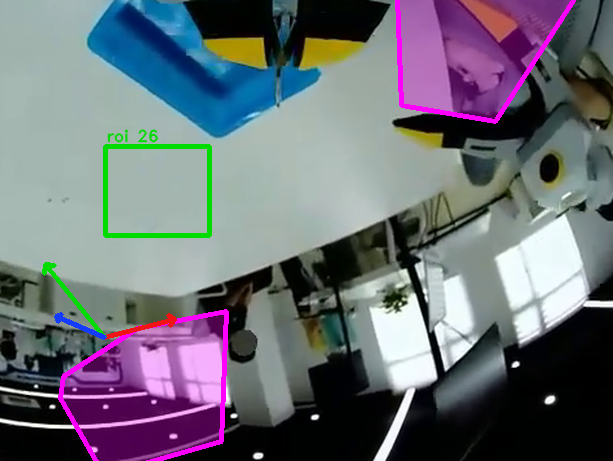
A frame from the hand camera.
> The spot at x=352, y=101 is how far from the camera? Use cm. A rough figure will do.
32 cm.
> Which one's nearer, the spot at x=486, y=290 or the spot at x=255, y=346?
The spot at x=255, y=346.
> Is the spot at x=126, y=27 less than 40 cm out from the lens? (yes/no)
Yes.
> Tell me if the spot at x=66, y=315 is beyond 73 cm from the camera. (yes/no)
Yes.
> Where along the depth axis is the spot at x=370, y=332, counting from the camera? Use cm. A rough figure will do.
404 cm.
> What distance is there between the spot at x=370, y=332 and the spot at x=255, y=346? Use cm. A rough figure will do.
248 cm.
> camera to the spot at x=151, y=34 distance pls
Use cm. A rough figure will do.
17 cm.
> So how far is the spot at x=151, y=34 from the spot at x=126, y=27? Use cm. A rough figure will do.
3 cm.
